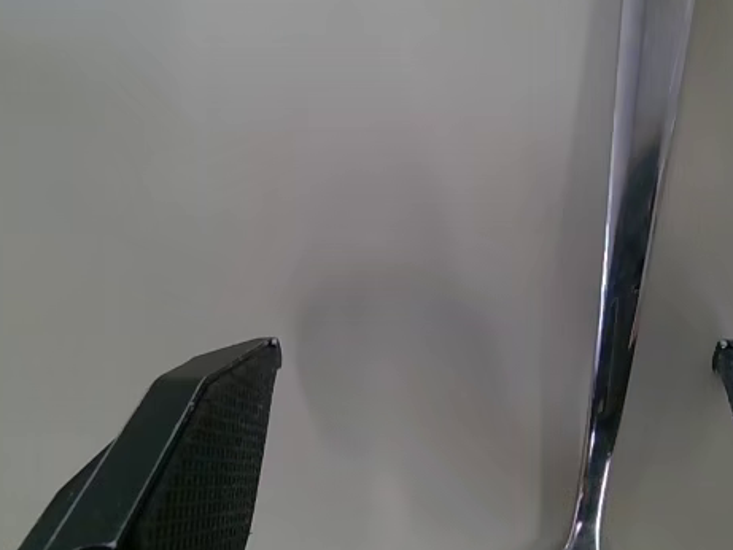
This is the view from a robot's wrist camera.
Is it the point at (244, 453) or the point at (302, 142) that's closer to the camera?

the point at (244, 453)

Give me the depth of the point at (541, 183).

~10.7 cm

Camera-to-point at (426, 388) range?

~11.2 cm

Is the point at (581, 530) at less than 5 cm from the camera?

no

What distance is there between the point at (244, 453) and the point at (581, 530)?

~6.0 cm

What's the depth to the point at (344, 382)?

~11.5 cm

